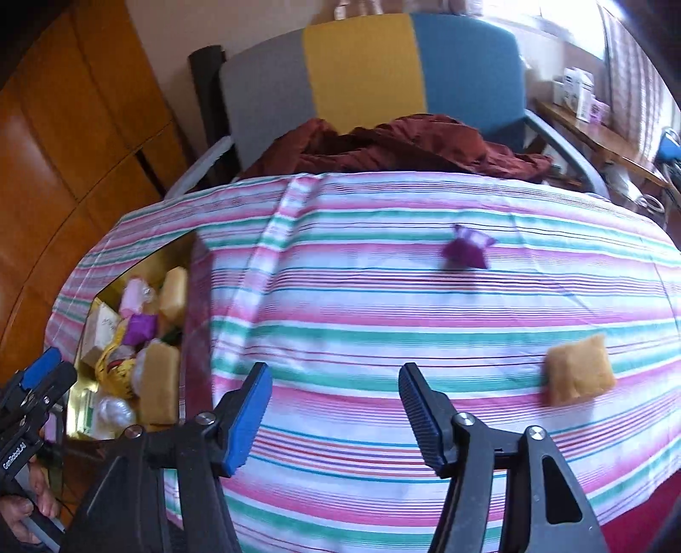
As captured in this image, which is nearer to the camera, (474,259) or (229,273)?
(474,259)

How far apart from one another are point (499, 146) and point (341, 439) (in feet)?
2.262

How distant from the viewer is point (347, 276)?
289mm

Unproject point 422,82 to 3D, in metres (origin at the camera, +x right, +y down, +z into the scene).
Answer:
(0.286, -0.696, 0.598)

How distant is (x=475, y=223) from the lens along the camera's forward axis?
0.983 feet

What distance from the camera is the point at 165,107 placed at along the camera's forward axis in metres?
0.921

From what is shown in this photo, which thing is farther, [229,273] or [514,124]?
[514,124]

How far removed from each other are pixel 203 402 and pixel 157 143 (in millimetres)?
1393

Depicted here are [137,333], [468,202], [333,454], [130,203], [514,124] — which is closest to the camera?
[333,454]

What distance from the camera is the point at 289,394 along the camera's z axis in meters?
0.223

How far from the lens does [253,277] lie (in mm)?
321

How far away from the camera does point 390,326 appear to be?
244 millimetres

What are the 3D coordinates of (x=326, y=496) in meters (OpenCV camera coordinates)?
(-0.007, 0.158, 0.163)

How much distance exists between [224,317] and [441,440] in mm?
280

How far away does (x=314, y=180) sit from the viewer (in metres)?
0.436

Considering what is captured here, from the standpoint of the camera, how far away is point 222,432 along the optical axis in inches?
2.70

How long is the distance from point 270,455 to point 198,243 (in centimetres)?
28.3
